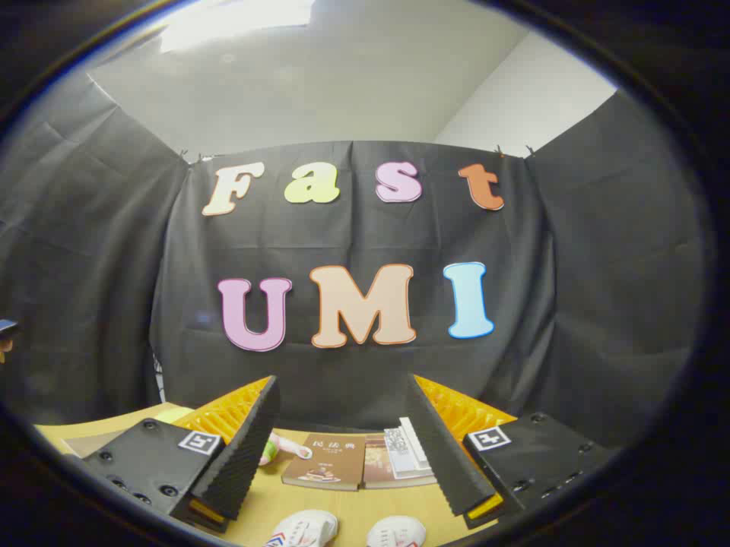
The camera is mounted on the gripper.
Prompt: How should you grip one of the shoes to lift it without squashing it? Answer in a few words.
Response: Gently, by its sides

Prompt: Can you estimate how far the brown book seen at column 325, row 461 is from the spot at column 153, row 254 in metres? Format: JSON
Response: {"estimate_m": 1.158}

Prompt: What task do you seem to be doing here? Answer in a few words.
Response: Perhaps picking up or arranging shoes

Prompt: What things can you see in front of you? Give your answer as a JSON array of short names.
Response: ["gripper jaws", "books", "pair of white shoes", "colourful letters", "black curtain", "table"]

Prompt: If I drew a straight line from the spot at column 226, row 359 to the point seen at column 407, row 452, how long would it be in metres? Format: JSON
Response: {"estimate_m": 0.756}

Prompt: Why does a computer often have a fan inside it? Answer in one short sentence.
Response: The fan moves air over the hot parts to keep them cool.

